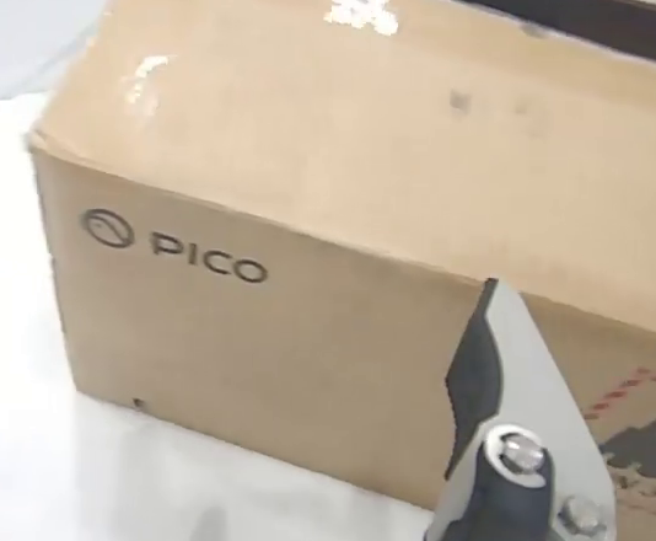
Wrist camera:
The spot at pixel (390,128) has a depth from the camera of 20 centimeters.
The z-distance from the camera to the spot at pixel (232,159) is 18 centimeters.
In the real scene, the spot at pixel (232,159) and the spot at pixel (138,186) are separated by 3 centimeters, point to point.
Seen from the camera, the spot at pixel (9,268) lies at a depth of 32 centimeters.
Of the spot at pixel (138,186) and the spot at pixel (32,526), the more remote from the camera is the spot at pixel (32,526).
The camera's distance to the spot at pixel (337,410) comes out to 24 centimeters.
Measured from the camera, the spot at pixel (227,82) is 19 centimeters away.
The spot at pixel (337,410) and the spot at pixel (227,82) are 13 centimeters apart.
